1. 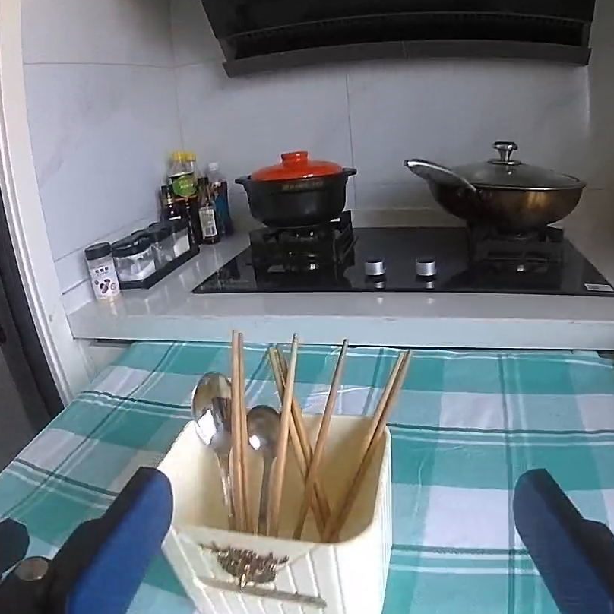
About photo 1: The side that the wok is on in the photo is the right.
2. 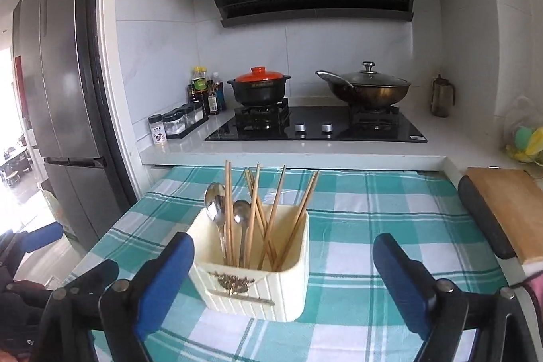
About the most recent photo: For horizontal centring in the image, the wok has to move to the left.
